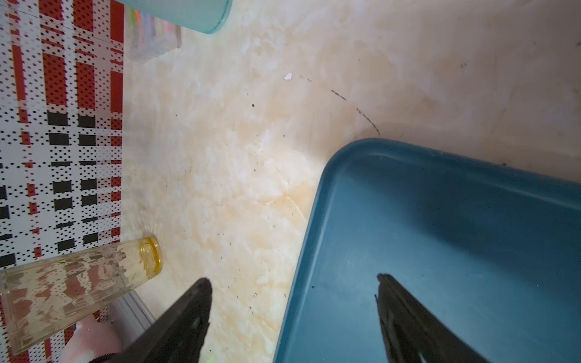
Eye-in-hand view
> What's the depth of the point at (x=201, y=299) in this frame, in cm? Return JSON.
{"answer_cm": 8.7}
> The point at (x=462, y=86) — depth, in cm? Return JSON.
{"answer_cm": 11.1}
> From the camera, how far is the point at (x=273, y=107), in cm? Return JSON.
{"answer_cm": 17.9}
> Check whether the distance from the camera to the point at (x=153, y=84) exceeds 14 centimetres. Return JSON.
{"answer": true}
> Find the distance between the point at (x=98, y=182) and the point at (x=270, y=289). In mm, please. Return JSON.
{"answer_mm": 421}
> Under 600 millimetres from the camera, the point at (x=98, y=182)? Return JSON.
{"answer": true}
